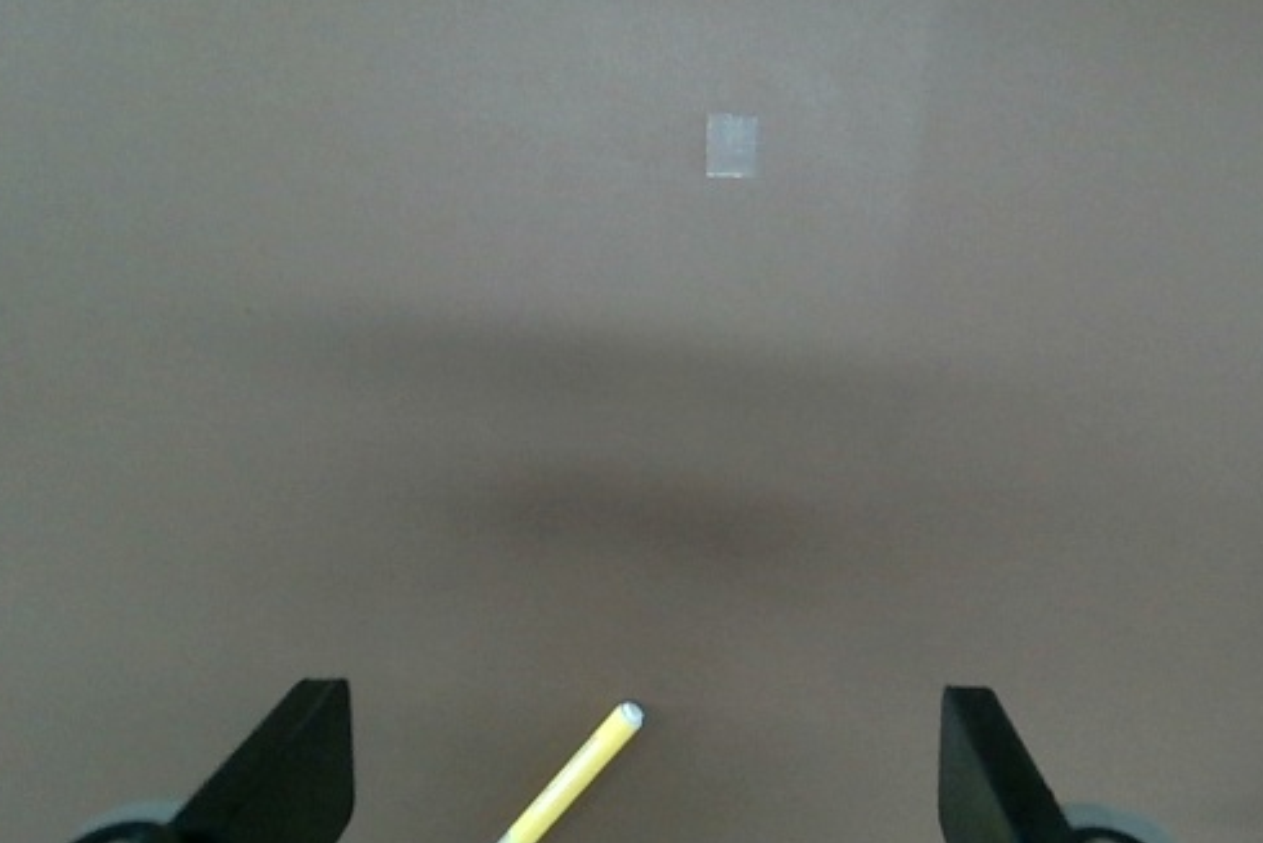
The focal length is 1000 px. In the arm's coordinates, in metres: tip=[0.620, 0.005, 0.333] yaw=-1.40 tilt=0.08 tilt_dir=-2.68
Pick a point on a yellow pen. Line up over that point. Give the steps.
Yellow pen: pixel (627, 717)
Going straight down, the gripper lands at: (675, 341)
Error right in the image ≈ -0.031 m
Error up in the image ≈ -0.196 m
Image right, in the arm's axes = (cos(yaw), sin(yaw)) = (cos(-1.40), sin(-1.40)) = (0.170, -0.985)
Image up, in the arm's axes = (-sin(yaw), cos(yaw)) = (0.985, 0.170)
Move = error right × image right + error up × image up = -0.031 × (0.170, -0.985) + (-0.196) × (0.985, 0.170) = (-0.198, -0.003) m
New position = tip + move = (0.620, 0.005) + (-0.198, -0.003) = (0.422, 0.002) m
Length of the move = √((-0.198)² + (-0.003)²) = 0.198 m
Lined up before the move (within 0.02 m)? 0.198 ≥ 0.02, so no
